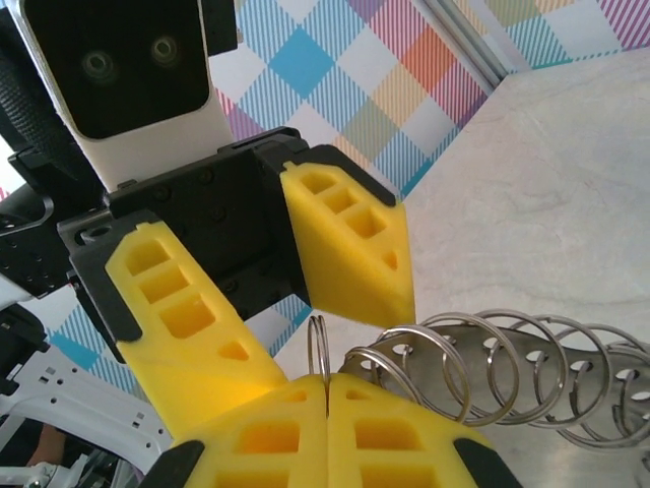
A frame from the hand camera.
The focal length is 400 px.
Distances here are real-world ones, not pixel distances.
direct distance pixel (351, 32)–pixel (108, 41) ... 69.2 cm
which nearer pixel (351, 32) vs pixel (208, 261) ... pixel (208, 261)
depth at pixel (108, 41) ... 10.6 cm
measured distance pixel (311, 143) to pixel (219, 187) ... 62.1 cm
lens-to-pixel (230, 112) distance ... 69.1 cm
